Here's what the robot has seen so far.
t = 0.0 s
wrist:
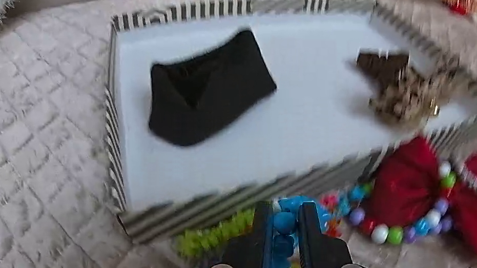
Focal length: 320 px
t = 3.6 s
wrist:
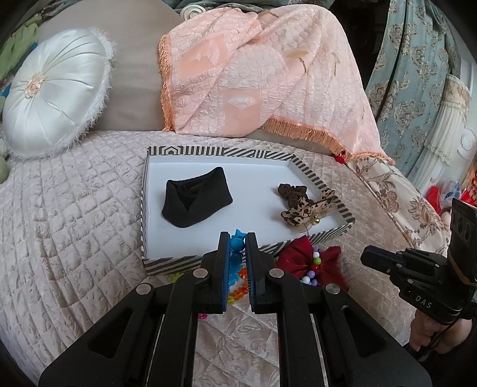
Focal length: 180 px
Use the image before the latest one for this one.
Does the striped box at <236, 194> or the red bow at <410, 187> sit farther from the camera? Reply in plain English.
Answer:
The red bow.
